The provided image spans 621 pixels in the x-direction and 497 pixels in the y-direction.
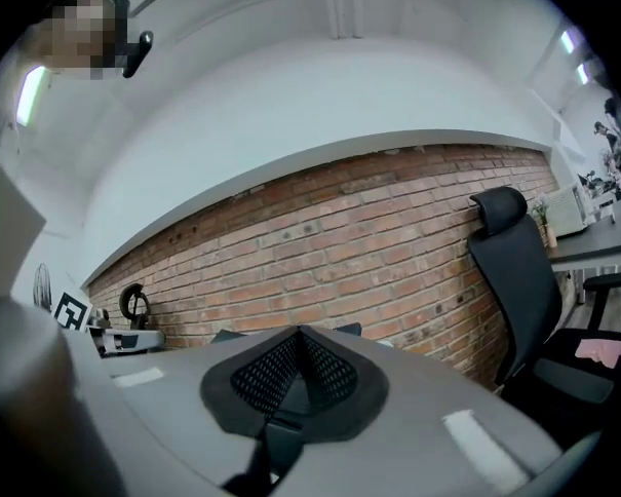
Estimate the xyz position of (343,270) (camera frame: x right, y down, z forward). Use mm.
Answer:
(111, 74, 514)

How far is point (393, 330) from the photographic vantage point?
0.456 metres

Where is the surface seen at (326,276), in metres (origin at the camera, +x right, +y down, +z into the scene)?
(0.056, 0.096, 0.517)

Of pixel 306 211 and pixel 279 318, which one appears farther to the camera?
pixel 306 211

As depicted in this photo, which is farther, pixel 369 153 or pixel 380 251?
pixel 369 153

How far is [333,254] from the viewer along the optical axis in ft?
1.733

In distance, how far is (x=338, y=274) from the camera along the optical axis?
1.686 ft

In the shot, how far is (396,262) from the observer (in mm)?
496

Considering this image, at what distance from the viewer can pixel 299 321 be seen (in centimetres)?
50.0

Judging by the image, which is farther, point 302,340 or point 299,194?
point 299,194

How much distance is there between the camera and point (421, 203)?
0.518 metres

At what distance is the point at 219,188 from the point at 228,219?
14.3 centimetres

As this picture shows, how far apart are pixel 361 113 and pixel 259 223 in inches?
22.72

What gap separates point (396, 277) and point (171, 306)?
1.003m

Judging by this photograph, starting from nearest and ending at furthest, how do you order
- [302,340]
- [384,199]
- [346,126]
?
[302,340]
[346,126]
[384,199]

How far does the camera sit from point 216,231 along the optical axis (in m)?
0.606

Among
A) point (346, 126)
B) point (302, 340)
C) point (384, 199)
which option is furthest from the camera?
point (384, 199)

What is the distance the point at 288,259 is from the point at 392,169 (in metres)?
0.545

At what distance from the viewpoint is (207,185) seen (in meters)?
0.485

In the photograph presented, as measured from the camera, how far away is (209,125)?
1.769 feet

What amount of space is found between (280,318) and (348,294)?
0.251m

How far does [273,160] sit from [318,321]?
0.563 m

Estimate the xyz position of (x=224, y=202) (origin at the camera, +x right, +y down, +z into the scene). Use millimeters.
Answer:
(-386, -208, 624)
